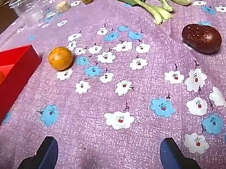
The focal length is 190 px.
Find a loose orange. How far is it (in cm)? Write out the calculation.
Location: (60, 58)
Edges: (51, 49), (70, 68)
Size in pixels = sqrt((70 - 51)^2 + (68 - 49)^2) = 27 px
Real size ≈ 3.6 cm
Depth = focal length * real size / size in pixels = 190 * 3.6 / 27 = 25.3 cm
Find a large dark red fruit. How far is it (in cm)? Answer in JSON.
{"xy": [202, 38], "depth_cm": 17.9}
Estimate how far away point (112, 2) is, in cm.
36.1
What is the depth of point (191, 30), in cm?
19.4
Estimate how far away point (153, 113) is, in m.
0.163
